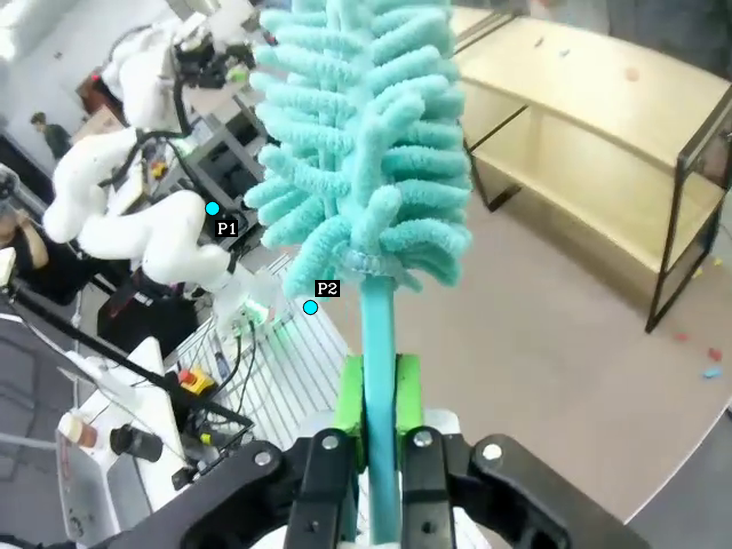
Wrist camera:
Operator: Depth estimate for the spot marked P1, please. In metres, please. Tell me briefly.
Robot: It's about 2.479 metres away.
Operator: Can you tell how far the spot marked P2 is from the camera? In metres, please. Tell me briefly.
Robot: It's about 1.087 metres away.
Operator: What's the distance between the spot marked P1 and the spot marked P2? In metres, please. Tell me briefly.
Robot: They're about 1.704 metres apart.
